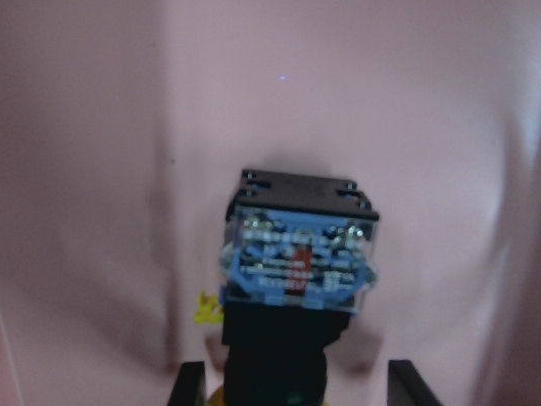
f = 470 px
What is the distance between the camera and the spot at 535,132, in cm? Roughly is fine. 13 centimeters.
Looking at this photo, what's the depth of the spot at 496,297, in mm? 149 millimeters.
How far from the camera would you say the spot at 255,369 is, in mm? 117 millimeters.
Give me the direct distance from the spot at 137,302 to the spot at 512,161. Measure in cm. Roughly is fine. 12 centimeters.
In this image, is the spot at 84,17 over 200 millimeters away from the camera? No.
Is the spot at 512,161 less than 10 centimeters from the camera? No.
